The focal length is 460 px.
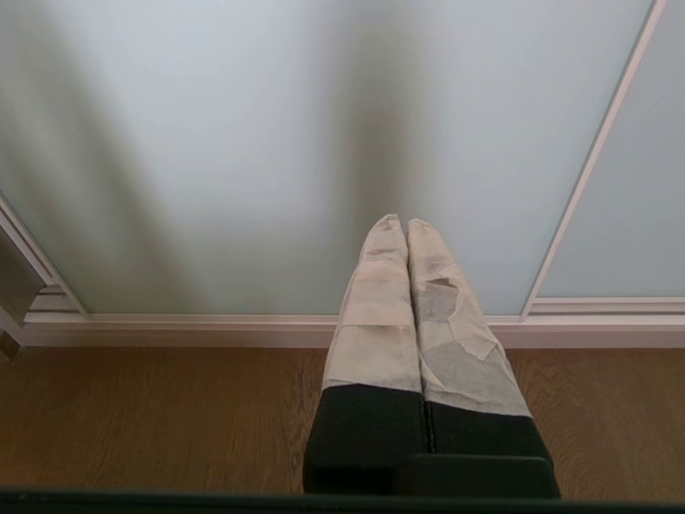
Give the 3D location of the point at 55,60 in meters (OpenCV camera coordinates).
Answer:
(-0.320, -0.219, 0.518)

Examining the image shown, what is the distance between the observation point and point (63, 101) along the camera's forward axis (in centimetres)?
55.4

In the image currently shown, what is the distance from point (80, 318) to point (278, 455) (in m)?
0.453

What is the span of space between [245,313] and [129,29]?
50.7 centimetres

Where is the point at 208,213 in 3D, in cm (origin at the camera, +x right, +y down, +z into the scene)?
(-19.6, -6.3, 67.8)

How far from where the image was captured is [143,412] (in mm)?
825

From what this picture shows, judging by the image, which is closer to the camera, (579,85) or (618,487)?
(579,85)

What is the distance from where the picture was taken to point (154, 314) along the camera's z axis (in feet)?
2.844

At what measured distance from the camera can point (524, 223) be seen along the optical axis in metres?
0.682

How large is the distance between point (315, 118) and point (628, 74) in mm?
364

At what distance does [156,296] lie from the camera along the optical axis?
0.826 metres

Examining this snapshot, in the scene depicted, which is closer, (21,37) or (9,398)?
(21,37)

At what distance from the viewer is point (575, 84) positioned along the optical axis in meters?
0.519

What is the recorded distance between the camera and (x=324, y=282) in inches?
31.02

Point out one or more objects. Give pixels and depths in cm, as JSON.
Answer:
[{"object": "floor", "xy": [115, 414], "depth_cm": 82.1}]

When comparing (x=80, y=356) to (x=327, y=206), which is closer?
(x=327, y=206)

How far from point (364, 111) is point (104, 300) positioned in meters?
0.592

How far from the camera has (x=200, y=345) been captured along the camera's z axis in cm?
90.7
